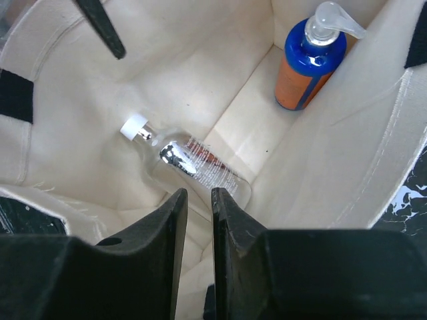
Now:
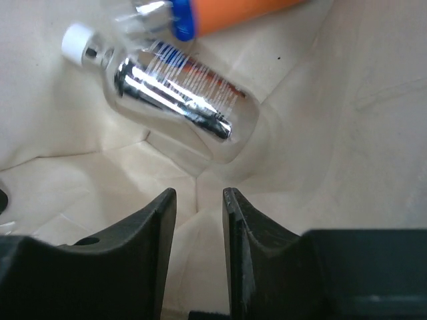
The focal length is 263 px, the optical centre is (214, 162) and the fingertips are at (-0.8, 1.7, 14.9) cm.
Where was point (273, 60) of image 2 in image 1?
[263, 152]
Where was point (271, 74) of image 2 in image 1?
[260, 161]
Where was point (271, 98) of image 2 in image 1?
[259, 178]
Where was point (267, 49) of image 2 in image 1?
[259, 144]
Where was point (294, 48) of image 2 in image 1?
[277, 147]
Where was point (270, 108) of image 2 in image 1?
[258, 185]
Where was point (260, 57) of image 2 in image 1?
[254, 149]
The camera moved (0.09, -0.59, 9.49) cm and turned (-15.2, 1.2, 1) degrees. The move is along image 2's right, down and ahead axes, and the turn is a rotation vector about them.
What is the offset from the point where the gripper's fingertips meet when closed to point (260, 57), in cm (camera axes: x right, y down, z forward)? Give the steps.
Same point in image 1: (254, 149)
Lens distortion: small, but there's too little parallax to triangulate reliably
Estimated depth ≈ 26.4 cm
Right of the camera ≈ 4.7 cm
Down from the camera ≈ -10.7 cm
Offset = (right, down, depth) − fingertips = (4.7, -10.7, 26.4) − (-0.8, 1.7, 14.9) = (5.5, -12.4, 11.5) cm
If I closed now, would that point be between the fingertips? no
